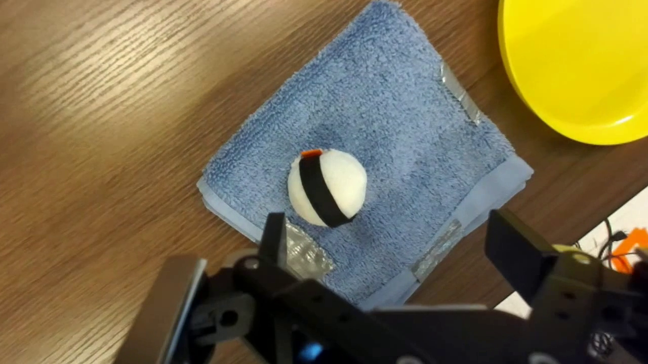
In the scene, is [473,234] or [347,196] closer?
[347,196]

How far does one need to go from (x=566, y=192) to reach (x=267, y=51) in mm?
250

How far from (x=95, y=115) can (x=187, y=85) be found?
5.6 cm

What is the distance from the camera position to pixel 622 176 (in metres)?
0.298

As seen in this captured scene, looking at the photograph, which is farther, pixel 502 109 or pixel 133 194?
pixel 502 109

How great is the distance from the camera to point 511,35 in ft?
0.819

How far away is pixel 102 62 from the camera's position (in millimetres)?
218

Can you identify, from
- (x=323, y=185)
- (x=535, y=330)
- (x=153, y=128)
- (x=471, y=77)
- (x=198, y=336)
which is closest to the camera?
(x=535, y=330)

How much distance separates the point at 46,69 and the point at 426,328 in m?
0.244

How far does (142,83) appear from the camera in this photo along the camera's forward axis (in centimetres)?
22.4

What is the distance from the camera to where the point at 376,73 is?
0.735 ft

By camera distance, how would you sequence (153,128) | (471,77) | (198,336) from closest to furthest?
1. (198,336)
2. (153,128)
3. (471,77)

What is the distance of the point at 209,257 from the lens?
0.252m

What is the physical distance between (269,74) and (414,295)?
7.69 inches

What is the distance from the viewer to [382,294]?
0.264 m

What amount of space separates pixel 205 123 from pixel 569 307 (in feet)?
0.688

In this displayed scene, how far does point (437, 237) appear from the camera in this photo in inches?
10.01

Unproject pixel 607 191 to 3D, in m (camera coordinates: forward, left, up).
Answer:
(0.299, -0.227, -0.006)

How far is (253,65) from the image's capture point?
0.233 metres

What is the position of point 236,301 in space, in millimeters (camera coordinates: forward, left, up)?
(111, 27, -36)

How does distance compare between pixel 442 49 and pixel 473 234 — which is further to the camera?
pixel 473 234

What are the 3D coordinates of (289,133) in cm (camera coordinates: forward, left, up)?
(23.0, 2.2, 3.1)

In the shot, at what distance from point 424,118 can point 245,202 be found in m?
0.124
